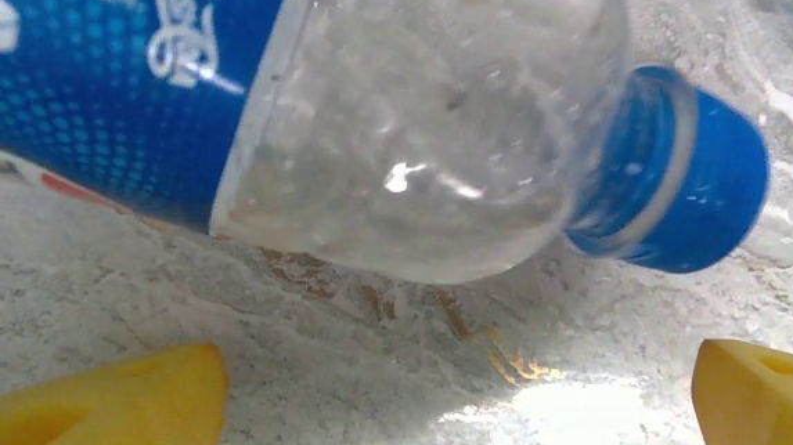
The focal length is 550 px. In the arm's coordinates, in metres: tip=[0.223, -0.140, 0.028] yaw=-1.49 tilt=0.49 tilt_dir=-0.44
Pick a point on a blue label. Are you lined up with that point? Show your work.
Blue label: at (105, 93)
Where the gripper would land: (437, 344)
Error right in the picture ≈ -0.044 m
Error up in the picture ≈ 0.044 m
Picture right, in the arm's axes = (cos(yaw), sin(yaw)) = (cos(-1.49), sin(-1.49)) = (0.081, -0.997)
Picture up, in the arm's axes = (-sin(yaw), cos(yaw)) = (0.997, 0.081)
Move = error right × picture right + error up × picture up = -0.044 × (0.081, -0.997) + 0.044 × (0.997, 0.081) = (0.040, 0.047) m
Goal = tip + move = (0.223, -0.140) + (0.040, 0.047) = (0.263, -0.093) m
Distance to move = √(0.040² + 0.047²) = 0.062 m
Lined up (within 0.02 m)? 0.062 ≥ 0.02, so no
